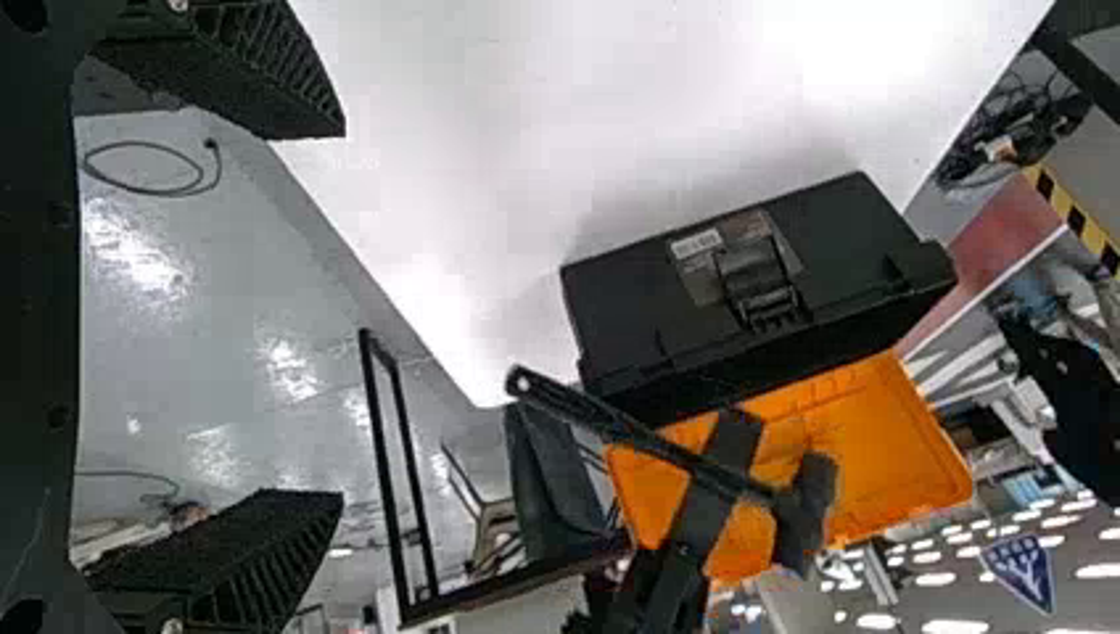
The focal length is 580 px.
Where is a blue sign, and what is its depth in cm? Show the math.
Position in the image: (1015, 558)
Edges: (1011, 588), (1047, 557)
Size in the image = sqrt((1047 - 1011)^2 + (588 - 557)^2) = 48 px
Physical size ≈ 34.3 cm
Distance = focal length * physical size / size in the image = 580 * 34.3 / 48 = 414.5 cm
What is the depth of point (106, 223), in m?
1.284
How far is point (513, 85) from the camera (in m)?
0.371
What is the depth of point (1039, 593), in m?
4.138
